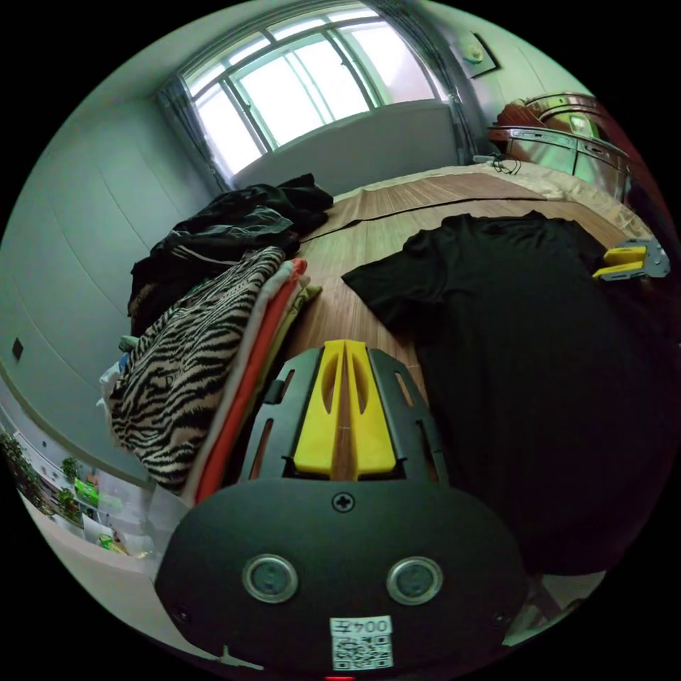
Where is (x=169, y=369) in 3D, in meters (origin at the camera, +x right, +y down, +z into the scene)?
(-0.241, 0.032, 0.215)

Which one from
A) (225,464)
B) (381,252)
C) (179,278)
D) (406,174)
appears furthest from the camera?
(406,174)

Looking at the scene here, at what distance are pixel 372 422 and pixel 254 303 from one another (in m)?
0.249

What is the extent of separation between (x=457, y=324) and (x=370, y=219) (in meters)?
0.549

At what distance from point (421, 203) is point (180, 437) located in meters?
0.834

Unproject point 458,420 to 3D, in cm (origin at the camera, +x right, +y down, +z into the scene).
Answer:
(10.7, 6.7, 15.7)

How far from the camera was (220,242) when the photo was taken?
52.5 centimetres

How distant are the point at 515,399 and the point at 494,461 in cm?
6.3

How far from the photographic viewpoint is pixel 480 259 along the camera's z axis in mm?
284

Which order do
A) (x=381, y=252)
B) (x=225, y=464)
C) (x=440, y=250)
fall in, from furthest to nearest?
1. (x=381, y=252)
2. (x=440, y=250)
3. (x=225, y=464)

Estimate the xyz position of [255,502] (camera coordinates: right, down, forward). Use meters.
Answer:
(-0.025, 0.044, 0.043)

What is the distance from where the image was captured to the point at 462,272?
0.914ft

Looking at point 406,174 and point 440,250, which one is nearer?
point 440,250

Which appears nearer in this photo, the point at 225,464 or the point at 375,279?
the point at 225,464

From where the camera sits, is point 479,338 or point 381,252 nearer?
point 479,338

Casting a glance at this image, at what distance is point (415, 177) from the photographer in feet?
3.058

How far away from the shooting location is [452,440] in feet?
0.486

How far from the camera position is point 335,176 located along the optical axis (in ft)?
3.885

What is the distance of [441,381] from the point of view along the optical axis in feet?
0.617

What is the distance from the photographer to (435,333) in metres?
0.228

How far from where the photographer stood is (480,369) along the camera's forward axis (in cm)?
17.7

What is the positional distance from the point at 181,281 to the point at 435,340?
0.769 metres

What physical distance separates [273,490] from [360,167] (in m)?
1.705
